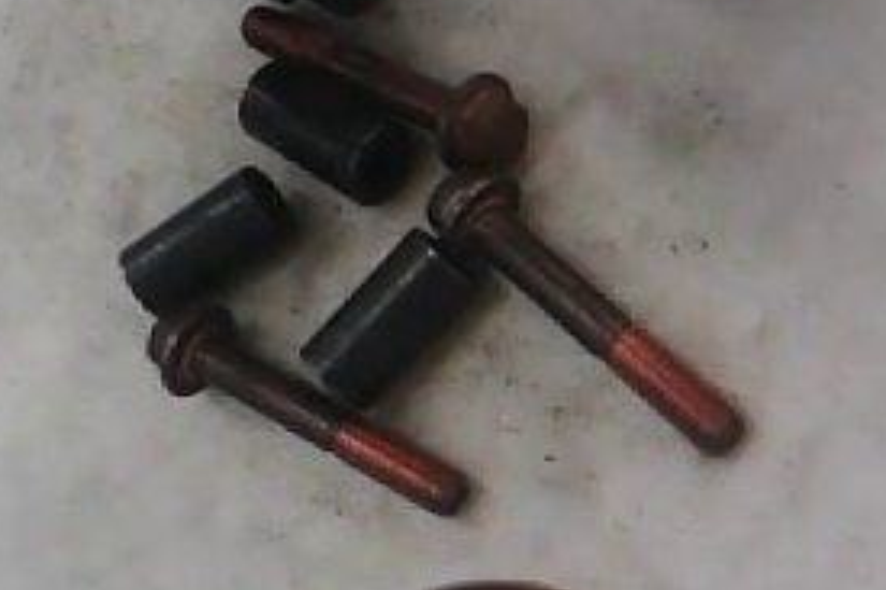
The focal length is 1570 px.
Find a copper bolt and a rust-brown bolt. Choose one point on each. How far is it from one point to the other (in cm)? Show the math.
Copper bolt: at (475, 207), depth: about 29.7 cm
Rust-brown bolt: at (204, 353), depth: about 31.8 cm
Offset in the image plane: about 6.1 cm
Depth offset = 31.8 - 29.7 = 2.1 cm
Distance = sqrt(offset in the image plane^2 + depth offset^2) = sqrt(6.1^2 + 2.1^2) = 6.5 cm
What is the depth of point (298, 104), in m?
0.32
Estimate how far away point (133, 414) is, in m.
0.34
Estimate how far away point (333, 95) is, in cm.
31.6
